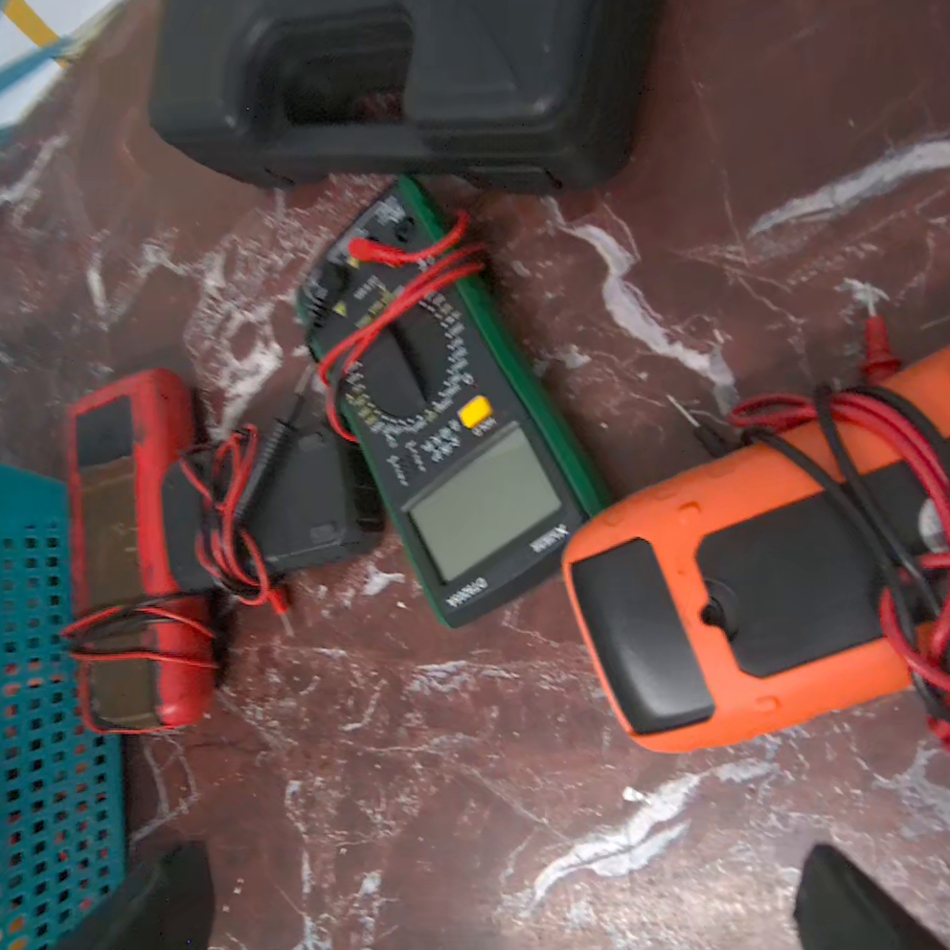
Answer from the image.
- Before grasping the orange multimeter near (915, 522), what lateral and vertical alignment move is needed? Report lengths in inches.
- 4.4 inches to the right, 0.3 inches up
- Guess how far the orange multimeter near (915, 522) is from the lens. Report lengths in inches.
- 6.9 inches
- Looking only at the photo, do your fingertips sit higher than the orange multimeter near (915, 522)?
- no
